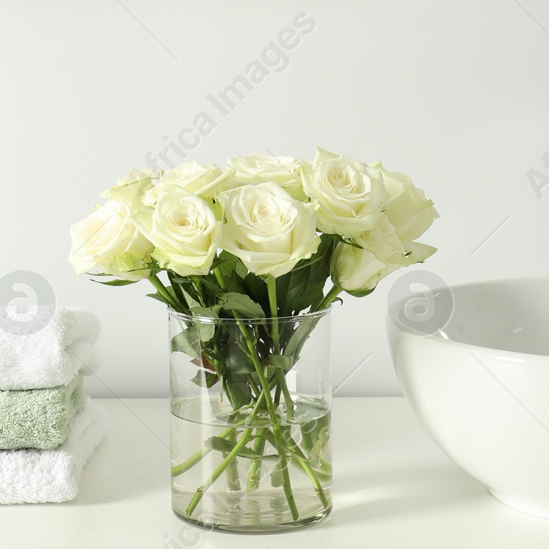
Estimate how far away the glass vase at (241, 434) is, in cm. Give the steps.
Edges: (253, 318), (253, 533)
True size ≈ 14.6 cm
Size in pixels = 533 - 318 = 215 px
Focal length ≈ 1230 px
Distance = focal length · true size / size in pixels = 1230 · 14.6 / 215 = 83.5 cm
